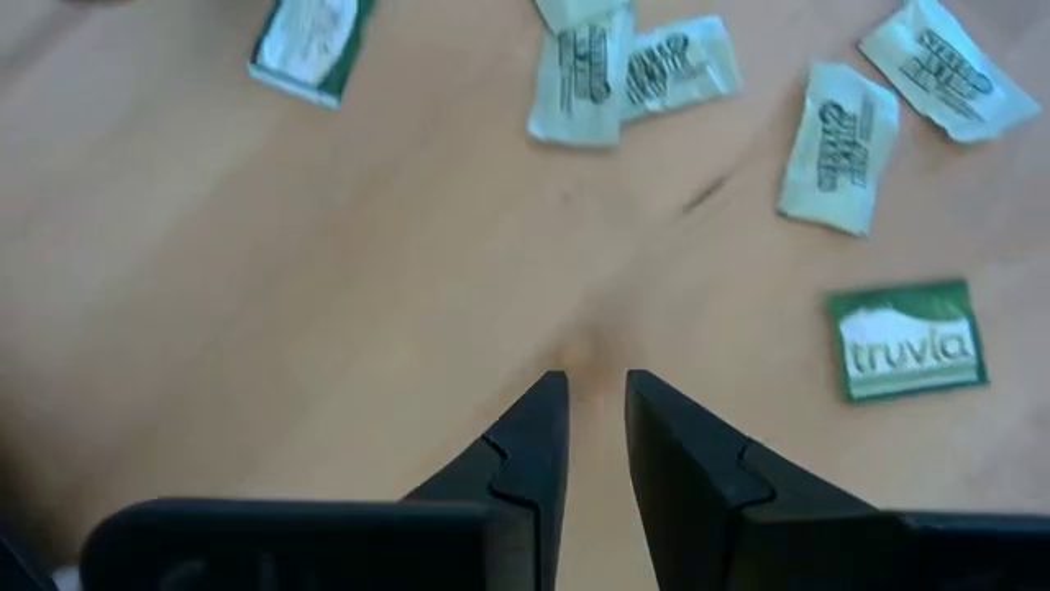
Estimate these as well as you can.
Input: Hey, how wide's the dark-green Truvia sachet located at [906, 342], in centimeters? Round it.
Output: About 5 centimeters across.
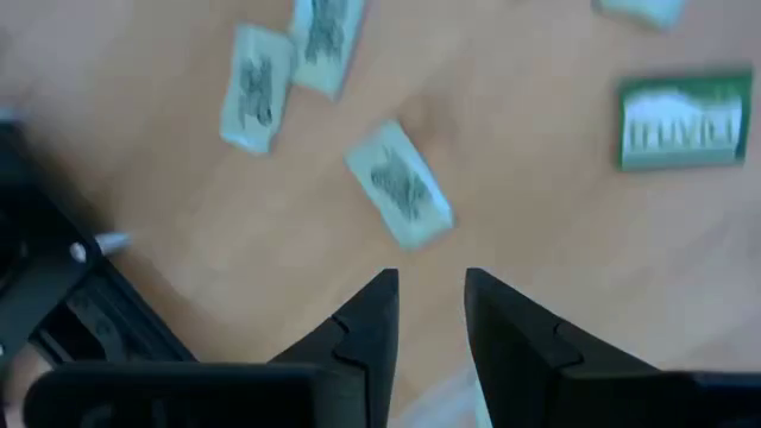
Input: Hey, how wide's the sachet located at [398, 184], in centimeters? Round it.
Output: About 3 centimeters across.
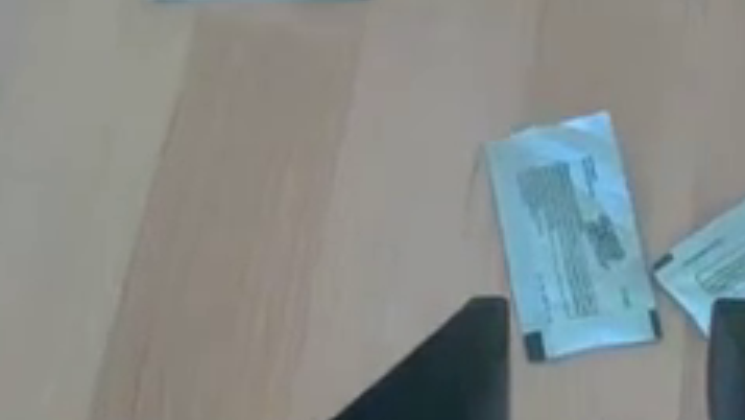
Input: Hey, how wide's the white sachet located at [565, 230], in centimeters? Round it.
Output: About 4 centimeters across.
